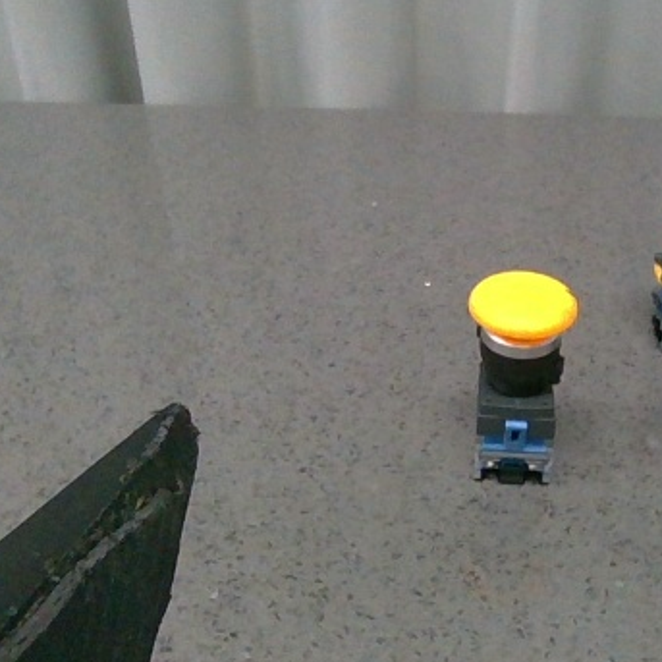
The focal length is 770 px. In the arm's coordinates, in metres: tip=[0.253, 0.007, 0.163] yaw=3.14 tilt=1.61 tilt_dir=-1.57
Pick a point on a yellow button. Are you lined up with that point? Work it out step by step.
Yellow button: at (518, 377)
Going straight down, the gripper lands: below the image
Error right in the image: about 0.023 m
Error up in the image: about 0.143 m
Image right, in the arm's axes = (cos(yaw), sin(yaw)) = (cos(3.14), sin(3.14)) = (-1.000, 0.002)
Image up, in the arm's axes = (-sin(yaw), cos(yaw)) = (-0.002, -1.000)
Move = error right * image right + error up * image up = 0.023 * (-1.000, 0.002) + 0.143 * (-0.002, -1.000) = (-0.023, -0.143) m
Goal = tip + move = (0.253, 0.007) + (-0.023, -0.143) = (0.230, -0.136) m
Distance to move = sqrt((-0.023)^2 + (-0.143)^2) = 0.145 m
Lined up (within 0.02 m)? 0.145 >= 0.02, so no
